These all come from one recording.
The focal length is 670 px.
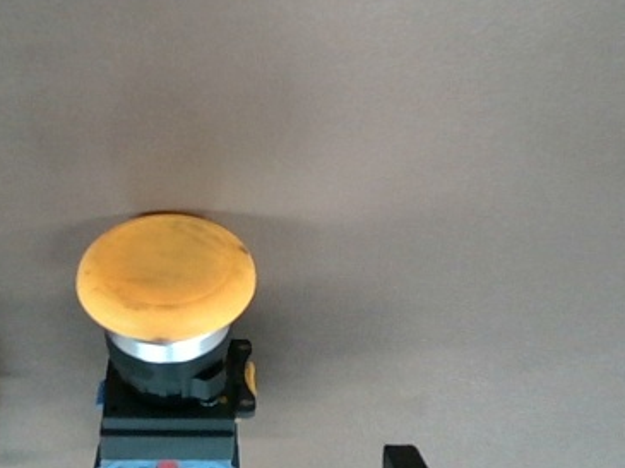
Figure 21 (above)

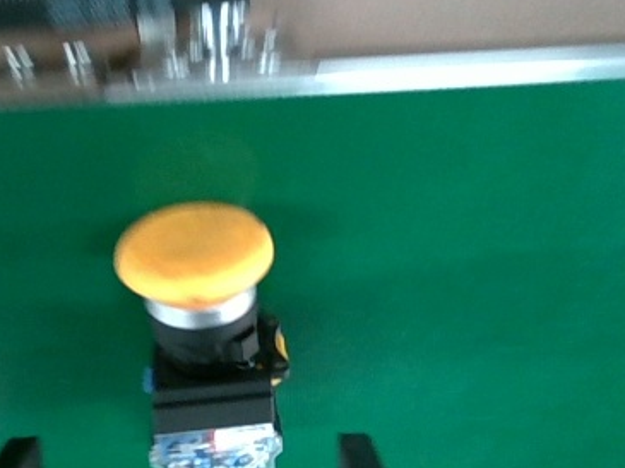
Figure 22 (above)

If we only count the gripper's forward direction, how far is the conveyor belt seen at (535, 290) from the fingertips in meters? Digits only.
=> 0.036
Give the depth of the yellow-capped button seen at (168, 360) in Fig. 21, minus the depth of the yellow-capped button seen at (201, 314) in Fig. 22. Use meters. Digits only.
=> -0.028
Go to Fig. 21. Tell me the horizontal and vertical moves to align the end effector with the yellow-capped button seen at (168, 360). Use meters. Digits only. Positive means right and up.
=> -0.004, 0.032
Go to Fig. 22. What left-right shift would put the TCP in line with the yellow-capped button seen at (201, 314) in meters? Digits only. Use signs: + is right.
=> 0.002
